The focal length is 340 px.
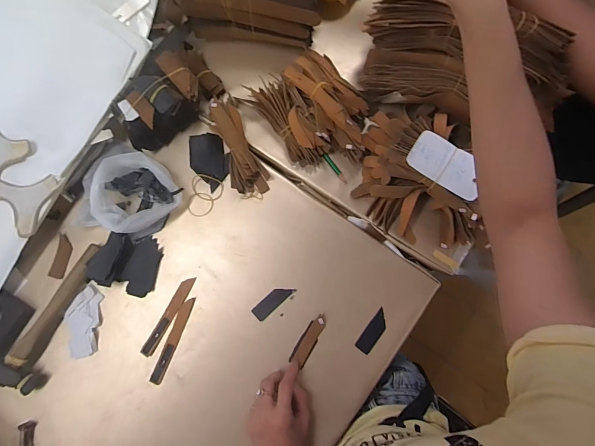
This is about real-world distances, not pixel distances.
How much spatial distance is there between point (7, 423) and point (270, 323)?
1.265 feet

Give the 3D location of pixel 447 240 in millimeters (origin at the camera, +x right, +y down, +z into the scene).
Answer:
(218, 26, 490)

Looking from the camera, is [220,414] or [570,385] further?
[220,414]

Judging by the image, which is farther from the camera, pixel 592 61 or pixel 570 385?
pixel 592 61

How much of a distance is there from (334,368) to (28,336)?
43.1 cm

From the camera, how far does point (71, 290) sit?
487 millimetres

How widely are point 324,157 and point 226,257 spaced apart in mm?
212

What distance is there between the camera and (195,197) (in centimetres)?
51.9

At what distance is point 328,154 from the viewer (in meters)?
0.521

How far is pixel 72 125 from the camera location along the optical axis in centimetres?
48.7

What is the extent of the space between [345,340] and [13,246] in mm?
490

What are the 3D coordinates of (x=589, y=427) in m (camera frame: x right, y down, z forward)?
(0.171, 0.120, 0.197)

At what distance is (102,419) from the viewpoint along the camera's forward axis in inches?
18.49

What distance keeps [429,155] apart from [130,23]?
457 millimetres

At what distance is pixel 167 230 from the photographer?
51.3cm

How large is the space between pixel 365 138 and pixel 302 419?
399mm

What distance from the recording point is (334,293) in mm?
491

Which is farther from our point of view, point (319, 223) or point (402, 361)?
point (402, 361)

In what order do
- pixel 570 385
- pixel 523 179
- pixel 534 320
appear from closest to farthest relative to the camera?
pixel 570 385 < pixel 534 320 < pixel 523 179

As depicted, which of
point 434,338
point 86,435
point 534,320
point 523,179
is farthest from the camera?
point 434,338

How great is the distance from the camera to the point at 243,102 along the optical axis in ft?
1.760

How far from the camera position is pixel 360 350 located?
1.559 ft

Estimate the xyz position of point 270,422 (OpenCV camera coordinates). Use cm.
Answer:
(-3.3, 24.4, 41.0)
